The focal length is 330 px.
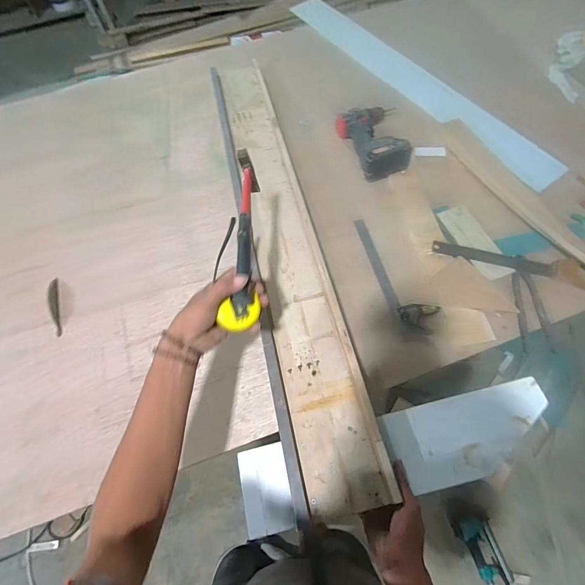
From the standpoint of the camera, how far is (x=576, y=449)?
1.40 m

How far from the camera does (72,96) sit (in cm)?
104.7

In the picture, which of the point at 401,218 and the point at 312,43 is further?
the point at 312,43

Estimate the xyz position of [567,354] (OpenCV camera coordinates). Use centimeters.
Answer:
(123.7, 27.8, 147.7)

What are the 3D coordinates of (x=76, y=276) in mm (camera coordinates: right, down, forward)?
(-519, -39, 788)

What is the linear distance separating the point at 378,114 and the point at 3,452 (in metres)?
1.21

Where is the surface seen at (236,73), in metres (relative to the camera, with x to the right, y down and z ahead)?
(-0.185, -0.724, 1.085)

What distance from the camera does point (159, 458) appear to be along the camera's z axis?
0.39 metres

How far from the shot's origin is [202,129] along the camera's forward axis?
3.340 feet

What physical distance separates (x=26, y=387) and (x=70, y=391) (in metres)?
0.10

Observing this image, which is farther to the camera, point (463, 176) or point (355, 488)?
point (463, 176)

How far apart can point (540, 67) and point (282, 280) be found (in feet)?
3.97

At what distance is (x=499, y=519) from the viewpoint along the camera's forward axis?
1.26 m

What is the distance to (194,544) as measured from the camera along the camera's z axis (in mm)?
1344

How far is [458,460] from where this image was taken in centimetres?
51.1

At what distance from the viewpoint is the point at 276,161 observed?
34.01 inches

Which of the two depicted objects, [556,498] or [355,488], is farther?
[556,498]

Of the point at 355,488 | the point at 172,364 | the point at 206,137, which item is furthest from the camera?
the point at 206,137

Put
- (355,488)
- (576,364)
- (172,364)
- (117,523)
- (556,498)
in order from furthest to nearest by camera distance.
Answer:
(576,364) > (556,498) > (355,488) > (172,364) > (117,523)

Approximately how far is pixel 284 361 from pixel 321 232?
375 millimetres

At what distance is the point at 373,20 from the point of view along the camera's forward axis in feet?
5.27

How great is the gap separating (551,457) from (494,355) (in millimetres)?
450

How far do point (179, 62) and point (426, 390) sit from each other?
1.67 m
